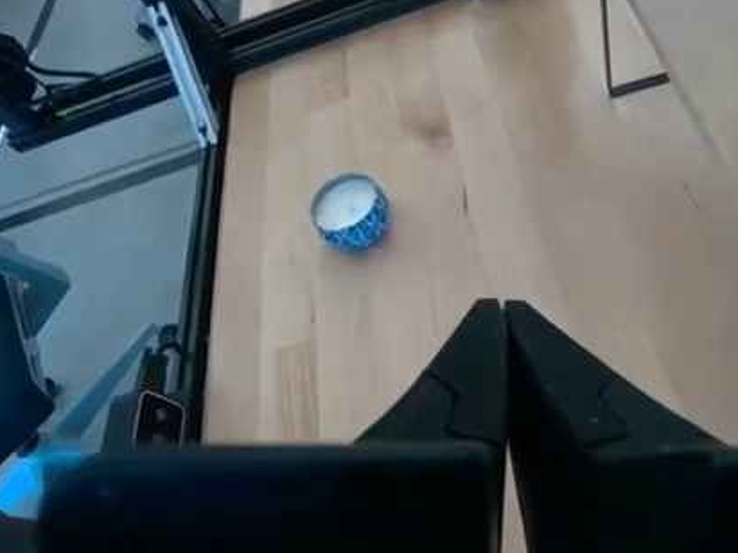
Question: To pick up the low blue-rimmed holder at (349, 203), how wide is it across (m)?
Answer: 0.061 metres.

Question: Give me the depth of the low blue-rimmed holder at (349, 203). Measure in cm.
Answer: 47.3 centimetres.

